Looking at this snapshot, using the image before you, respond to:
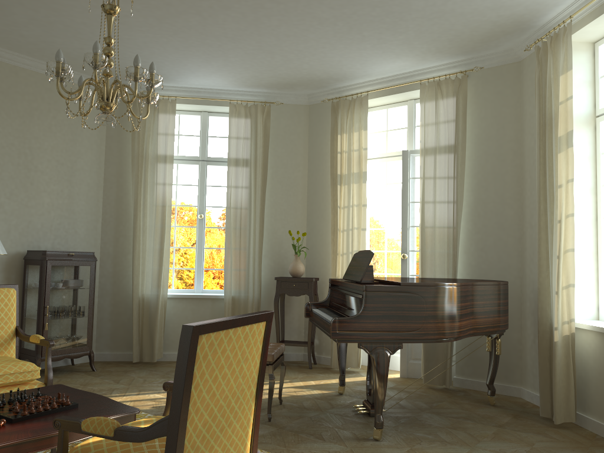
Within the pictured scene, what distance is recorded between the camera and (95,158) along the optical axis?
675cm

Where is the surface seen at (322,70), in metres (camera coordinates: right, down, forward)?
(0.24, -1.86, 6.23)

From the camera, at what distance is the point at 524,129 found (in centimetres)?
541

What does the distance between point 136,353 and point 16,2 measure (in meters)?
4.07

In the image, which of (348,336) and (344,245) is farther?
(344,245)

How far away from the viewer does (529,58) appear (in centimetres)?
535

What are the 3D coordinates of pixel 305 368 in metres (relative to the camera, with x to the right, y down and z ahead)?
(0.05, 1.77, 6.51)

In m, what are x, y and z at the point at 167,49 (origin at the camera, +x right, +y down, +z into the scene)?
(-1.46, -1.93, 5.70)

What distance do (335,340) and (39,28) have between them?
14.0 feet

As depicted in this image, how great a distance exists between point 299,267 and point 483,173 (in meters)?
2.49

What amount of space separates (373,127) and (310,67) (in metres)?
1.30

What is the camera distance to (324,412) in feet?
15.2

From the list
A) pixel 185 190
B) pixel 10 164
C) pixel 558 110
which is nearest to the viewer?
pixel 558 110

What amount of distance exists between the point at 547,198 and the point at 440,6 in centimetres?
195

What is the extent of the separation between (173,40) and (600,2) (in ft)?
13.1

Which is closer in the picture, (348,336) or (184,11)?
(348,336)

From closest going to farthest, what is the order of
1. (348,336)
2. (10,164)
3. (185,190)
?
(348,336)
(10,164)
(185,190)

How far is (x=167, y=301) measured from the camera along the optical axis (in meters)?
6.84

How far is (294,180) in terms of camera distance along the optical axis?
7.16m

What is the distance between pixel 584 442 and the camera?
3.97 m

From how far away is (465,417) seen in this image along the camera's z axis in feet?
15.0

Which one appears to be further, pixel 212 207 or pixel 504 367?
pixel 212 207

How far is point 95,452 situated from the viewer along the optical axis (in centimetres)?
206
